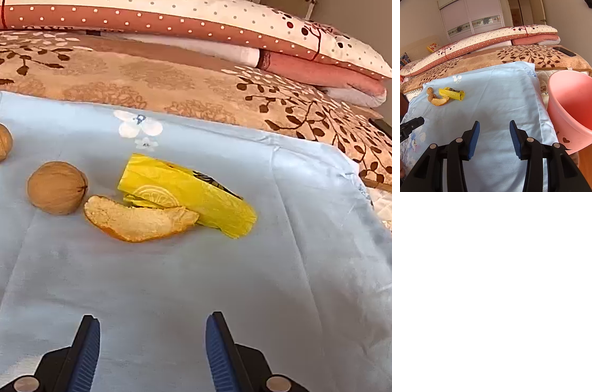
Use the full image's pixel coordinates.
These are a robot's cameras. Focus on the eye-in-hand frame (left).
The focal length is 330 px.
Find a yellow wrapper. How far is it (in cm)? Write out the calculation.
Pixel: (194, 196)
Opposite edges: (121, 174), (256, 218)
Size in the image = √((256 − 121)² + (218 − 174)²) = 142 px
Actual size ≈ 9.7 cm
Distance from the camera = focal length × actual size ÷ size in the image = 330 × 9.7 ÷ 142 = 22.5 cm
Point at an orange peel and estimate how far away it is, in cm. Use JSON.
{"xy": [141, 221], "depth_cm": 20.9}
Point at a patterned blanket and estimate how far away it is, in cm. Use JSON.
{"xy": [98, 74], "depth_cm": 39.4}
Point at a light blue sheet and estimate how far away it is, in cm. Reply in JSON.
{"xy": [205, 292], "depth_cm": 19.3}
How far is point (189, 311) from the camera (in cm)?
18.2
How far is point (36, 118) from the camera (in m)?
0.280
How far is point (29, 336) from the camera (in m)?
0.148
